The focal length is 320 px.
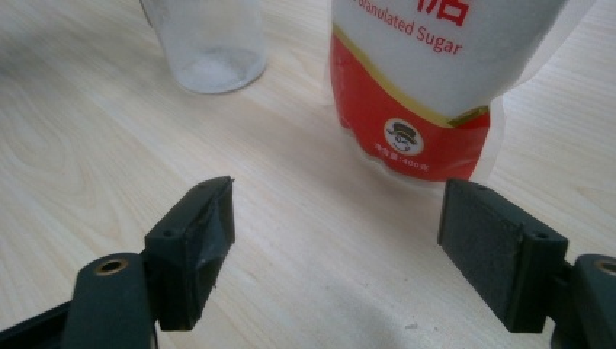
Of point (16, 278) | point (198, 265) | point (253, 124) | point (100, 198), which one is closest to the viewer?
point (198, 265)

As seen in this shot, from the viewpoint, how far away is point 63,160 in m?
0.21

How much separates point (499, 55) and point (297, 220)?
117 millimetres

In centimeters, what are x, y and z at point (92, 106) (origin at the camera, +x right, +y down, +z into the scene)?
(-16.8, -5.3, 24.5)

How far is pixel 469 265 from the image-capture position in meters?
0.09

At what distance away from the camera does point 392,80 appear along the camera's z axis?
0.473 feet

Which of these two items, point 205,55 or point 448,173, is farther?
point 205,55

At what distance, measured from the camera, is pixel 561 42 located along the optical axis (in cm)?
27.2

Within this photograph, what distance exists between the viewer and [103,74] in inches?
10.74

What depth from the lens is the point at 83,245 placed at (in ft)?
0.55

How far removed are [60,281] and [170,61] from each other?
6.52 inches

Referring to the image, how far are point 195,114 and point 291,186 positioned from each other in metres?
0.10

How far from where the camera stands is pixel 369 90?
0.16 meters

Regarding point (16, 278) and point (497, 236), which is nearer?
point (497, 236)

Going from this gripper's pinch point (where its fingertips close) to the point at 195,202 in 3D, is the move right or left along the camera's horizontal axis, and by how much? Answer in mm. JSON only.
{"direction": "left", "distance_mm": 36}

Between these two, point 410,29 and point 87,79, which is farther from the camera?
point 87,79

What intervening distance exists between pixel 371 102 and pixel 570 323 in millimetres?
123

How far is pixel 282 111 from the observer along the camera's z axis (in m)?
0.23

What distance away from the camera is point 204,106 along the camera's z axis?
0.784 ft

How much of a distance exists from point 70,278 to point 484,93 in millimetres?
210

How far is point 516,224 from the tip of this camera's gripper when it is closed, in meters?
0.06

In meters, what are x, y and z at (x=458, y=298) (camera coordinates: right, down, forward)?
(0.069, 0.057, 0.144)

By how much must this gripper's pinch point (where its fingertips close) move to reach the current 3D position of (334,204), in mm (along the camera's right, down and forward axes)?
(7, 10, 67)

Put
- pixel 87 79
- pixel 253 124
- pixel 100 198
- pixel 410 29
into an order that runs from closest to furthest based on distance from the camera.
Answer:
pixel 410 29
pixel 100 198
pixel 253 124
pixel 87 79

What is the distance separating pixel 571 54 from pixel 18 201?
42.3cm

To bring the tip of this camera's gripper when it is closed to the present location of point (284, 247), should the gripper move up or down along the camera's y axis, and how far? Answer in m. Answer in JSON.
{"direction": "down", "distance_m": 0.031}

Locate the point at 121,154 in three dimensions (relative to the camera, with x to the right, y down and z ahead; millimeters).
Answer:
(-125, -13, 210)
